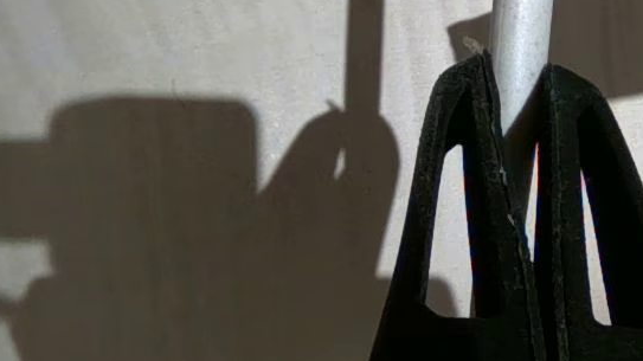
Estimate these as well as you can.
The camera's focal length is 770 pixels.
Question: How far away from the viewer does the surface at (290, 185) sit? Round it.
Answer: Around 9 inches

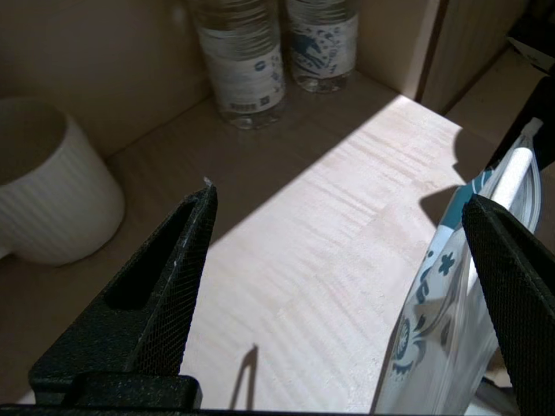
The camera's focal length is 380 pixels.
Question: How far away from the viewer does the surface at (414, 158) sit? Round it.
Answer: Around 14 inches

